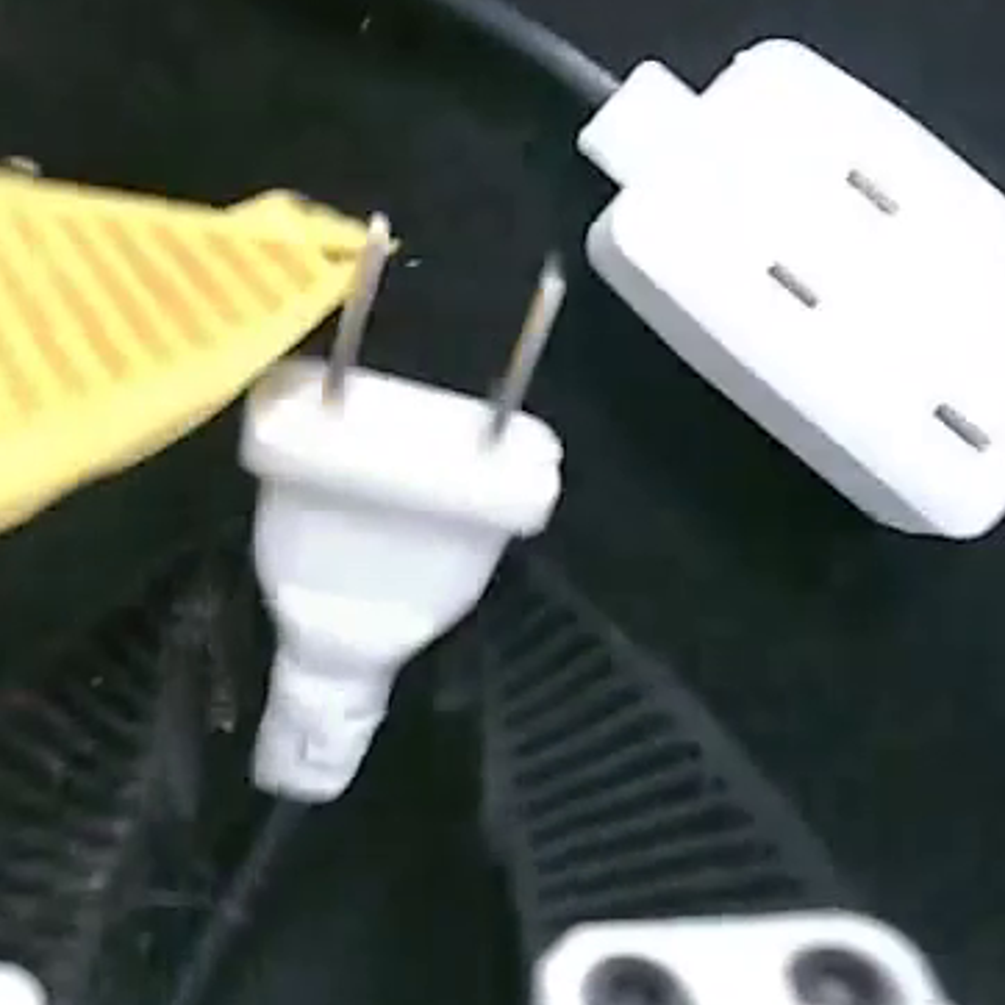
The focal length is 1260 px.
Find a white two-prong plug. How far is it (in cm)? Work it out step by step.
Position in the image: (390, 501)
Endpoints: (258, 509), (547, 513)
Apparent size = sqrt((547 - 258)**2 + (513 - 509)**2) = 289 px
Physical size ~ 2.4 cm
Distance = focal length * physical size / apparent size = 1260 * 2.4 / 289 = 10.5 cm
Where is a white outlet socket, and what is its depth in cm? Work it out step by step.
Position in the image: (867, 292)
Endpoints: (731, 397), (945, 145)
Apparent size = sqrt((945 - 731)**2 + (397 - 145)**2) = 331 px
Physical size ~ 3.2 cm
Distance = focal length * physical size / apparent size = 1260 * 3.2 / 331 = 12.2 cm
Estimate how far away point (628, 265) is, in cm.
13.0
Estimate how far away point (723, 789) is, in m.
0.091
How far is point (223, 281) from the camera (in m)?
0.090
